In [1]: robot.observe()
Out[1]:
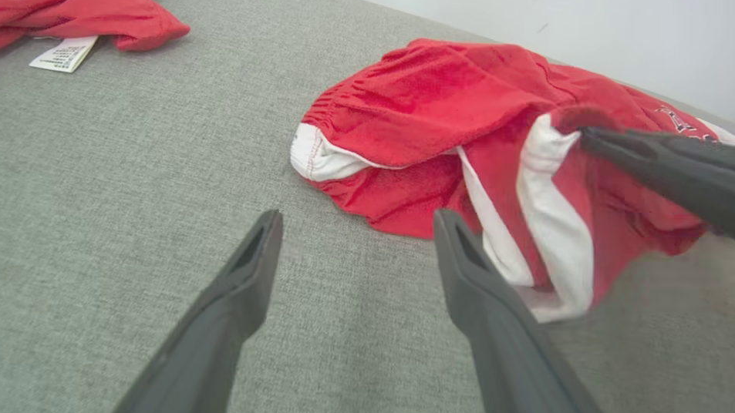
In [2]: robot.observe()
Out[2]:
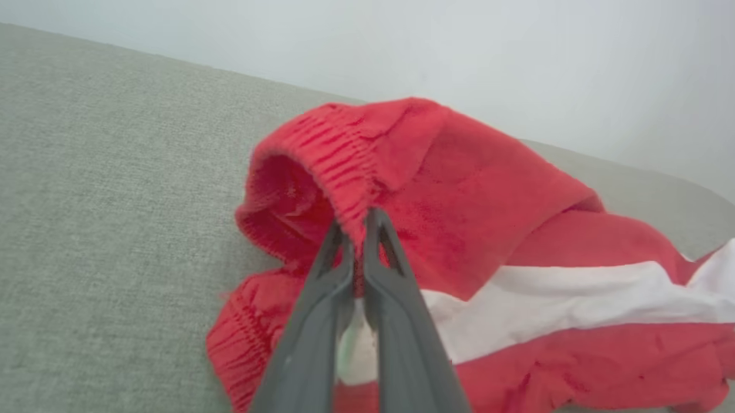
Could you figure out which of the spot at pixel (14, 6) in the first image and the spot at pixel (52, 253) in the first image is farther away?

the spot at pixel (14, 6) in the first image

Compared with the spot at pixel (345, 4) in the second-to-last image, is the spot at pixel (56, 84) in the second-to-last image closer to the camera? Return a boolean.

true

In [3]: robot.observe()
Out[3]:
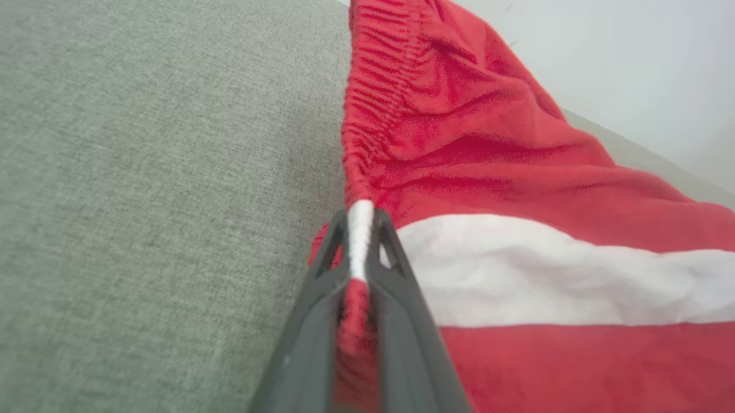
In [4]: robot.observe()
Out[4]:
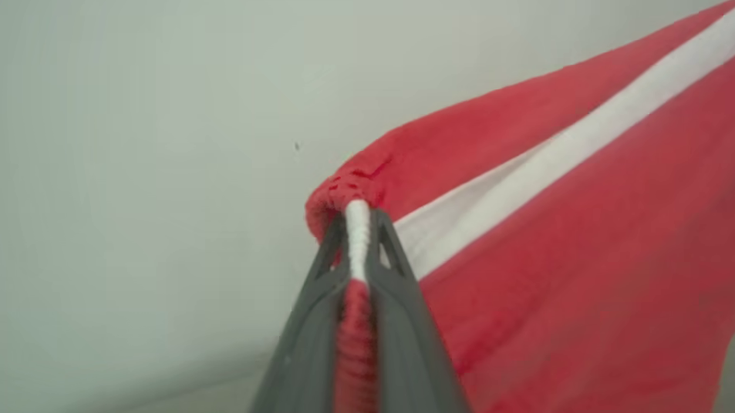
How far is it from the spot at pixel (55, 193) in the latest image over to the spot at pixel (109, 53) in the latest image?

~6.3 inches

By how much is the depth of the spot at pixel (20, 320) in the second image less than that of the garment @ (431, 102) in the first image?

2.2 inches

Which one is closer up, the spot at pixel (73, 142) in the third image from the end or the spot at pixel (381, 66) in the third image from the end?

the spot at pixel (73, 142) in the third image from the end

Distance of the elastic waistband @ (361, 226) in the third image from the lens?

~3.5 inches

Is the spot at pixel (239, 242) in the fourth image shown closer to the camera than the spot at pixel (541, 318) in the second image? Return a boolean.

false

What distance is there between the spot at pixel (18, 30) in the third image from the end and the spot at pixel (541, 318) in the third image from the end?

~17.2 inches

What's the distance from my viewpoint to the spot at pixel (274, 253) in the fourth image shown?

~20.1 inches

